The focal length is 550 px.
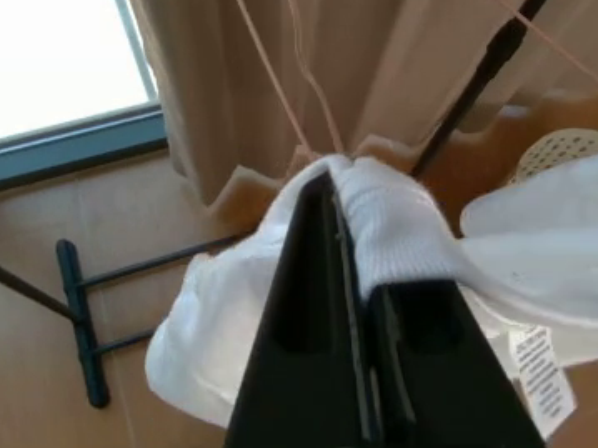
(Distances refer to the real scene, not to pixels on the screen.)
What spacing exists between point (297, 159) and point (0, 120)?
0.683m

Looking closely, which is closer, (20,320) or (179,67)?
(179,67)

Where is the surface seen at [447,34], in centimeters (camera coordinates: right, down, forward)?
(29.4, -37.9, 106.8)

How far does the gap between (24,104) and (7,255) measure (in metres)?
0.354

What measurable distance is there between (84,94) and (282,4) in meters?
0.641

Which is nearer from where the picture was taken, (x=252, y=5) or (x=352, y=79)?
(x=252, y=5)

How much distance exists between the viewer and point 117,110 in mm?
1334

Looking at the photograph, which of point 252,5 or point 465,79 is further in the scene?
point 465,79

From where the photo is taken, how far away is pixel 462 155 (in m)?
1.513

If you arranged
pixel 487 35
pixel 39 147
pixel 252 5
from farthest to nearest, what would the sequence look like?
pixel 39 147
pixel 487 35
pixel 252 5

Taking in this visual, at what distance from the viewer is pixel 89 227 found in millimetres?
1317

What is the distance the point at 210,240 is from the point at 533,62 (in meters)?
0.866

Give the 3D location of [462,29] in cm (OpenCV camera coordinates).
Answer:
(31.7, -38.1, 104.6)

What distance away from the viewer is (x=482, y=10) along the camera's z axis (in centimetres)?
99.9

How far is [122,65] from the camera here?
1.193m

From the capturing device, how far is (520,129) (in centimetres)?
156.5

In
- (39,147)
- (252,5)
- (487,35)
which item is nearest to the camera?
(252,5)

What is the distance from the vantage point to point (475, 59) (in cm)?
112.4

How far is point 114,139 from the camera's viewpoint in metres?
1.320

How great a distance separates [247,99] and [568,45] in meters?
0.755

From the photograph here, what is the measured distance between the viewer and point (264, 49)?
0.876 m

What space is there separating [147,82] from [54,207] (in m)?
0.381

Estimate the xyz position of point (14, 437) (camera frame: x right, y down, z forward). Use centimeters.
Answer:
(-60.5, 45.3, 116.9)
